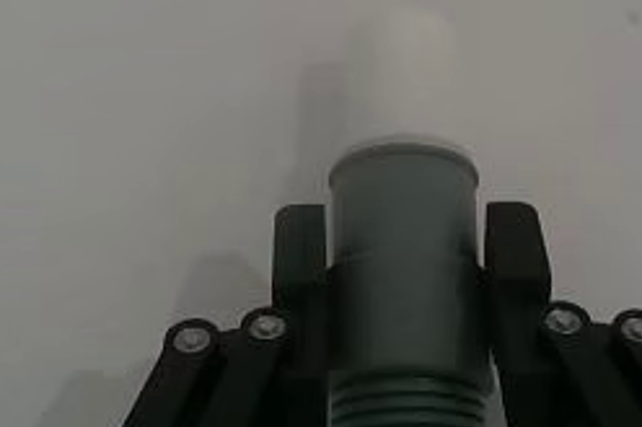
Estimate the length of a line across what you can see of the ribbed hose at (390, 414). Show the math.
Real size ≈ 2.2 cm
Opposite edges: (331, 416), (481, 411)
Size in the image = √((481 − 331)² + (416 − 411)²) = 150 px
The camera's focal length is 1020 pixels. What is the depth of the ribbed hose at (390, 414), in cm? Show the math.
Distance = focal length × real size / size in the image = 1020 × 2.2 / 150 = 15.0 cm
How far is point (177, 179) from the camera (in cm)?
20.0
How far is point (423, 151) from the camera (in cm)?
16.7
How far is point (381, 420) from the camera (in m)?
0.146
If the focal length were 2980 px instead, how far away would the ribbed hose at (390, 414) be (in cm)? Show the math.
Distance = focal length × real size / size in the image = 2980 × 2.2 / 150 = 43.7 cm
